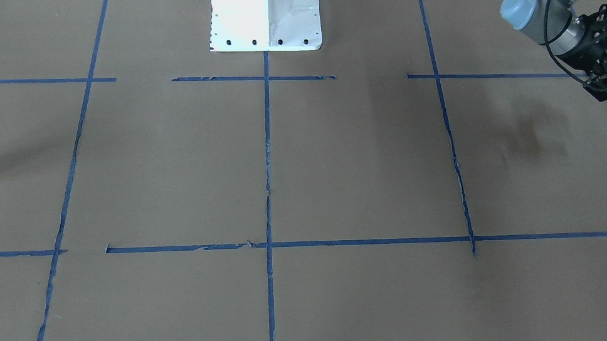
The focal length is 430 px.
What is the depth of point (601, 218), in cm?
88.7
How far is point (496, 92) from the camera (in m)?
1.011
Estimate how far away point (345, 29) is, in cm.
107.2
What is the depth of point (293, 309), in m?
0.786
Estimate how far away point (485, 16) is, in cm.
111.5
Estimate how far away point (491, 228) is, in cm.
87.3
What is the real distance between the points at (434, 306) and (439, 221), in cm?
17.0
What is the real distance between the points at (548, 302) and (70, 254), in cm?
90.2
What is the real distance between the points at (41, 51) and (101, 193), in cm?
40.9
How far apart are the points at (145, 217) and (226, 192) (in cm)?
16.4
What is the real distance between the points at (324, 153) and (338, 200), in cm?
11.1
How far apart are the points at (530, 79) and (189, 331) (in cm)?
94.2
